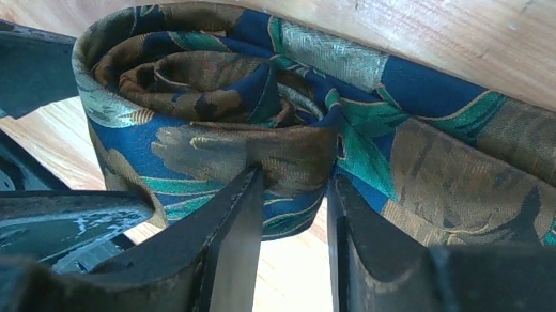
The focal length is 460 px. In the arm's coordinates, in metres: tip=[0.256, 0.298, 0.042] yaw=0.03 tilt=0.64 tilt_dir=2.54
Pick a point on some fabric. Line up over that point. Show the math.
Fabric: at (224, 89)
Where the gripper would land: (293, 178)
Gap right in the image ~ -0.020 m
Gap up in the image ~ 0.031 m
Image right, in the arm's axes = (cos(yaw), sin(yaw)) = (cos(0.03), sin(0.03)) = (1.000, 0.030)
Image up, in the arm's axes = (-sin(yaw), cos(yaw)) = (-0.030, 1.000)
Move = gap right * image right + gap up * image up = -0.020 * (1.000, 0.030) + 0.031 * (-0.030, 1.000) = (-0.021, 0.030) m
New position = tip + move = (0.256, 0.298) + (-0.021, 0.030) = (0.235, 0.328) m
Length of the move = sqrt((-0.021)**2 + 0.030**2) = 0.037 m
Lined up before the move (within 0.02 m)? 0.037 >= 0.02, so no
